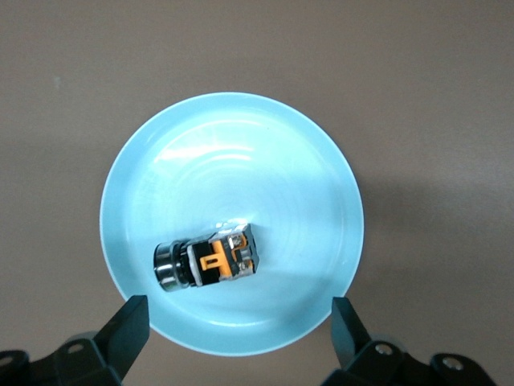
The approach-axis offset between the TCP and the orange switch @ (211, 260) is 43 millimeters.
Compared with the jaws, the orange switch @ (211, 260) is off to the left.
